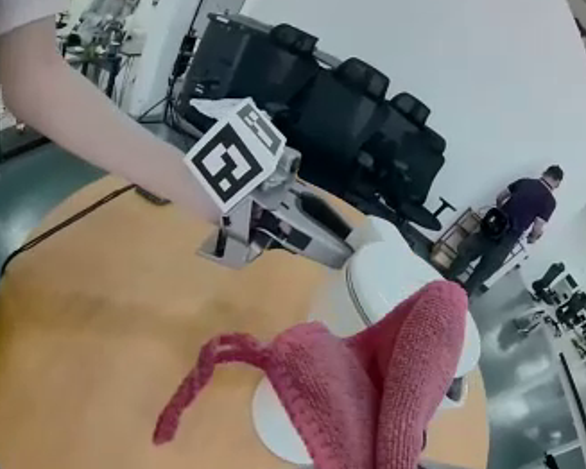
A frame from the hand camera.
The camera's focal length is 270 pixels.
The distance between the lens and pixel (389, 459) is 0.061 metres.
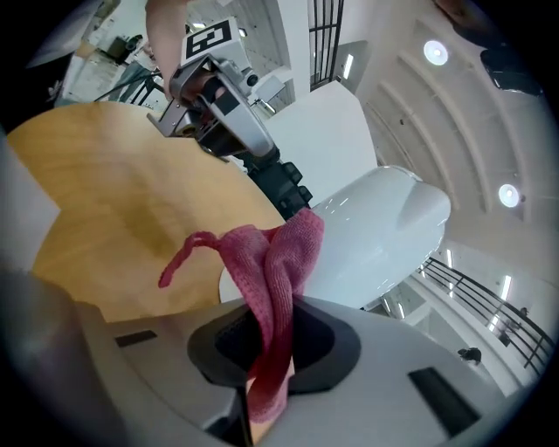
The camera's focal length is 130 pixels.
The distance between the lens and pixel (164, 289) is 0.105 metres.
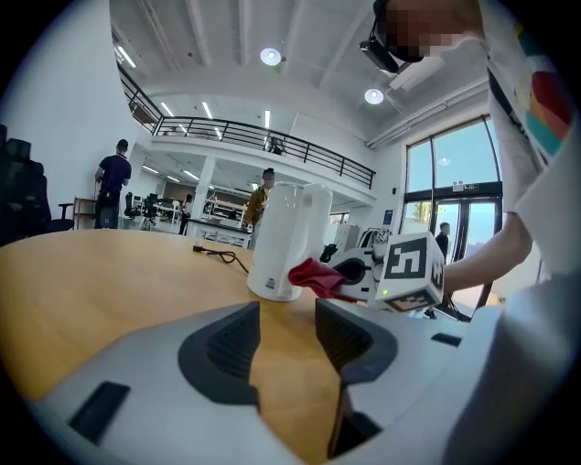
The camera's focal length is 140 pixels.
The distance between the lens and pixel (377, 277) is 0.180 metres.
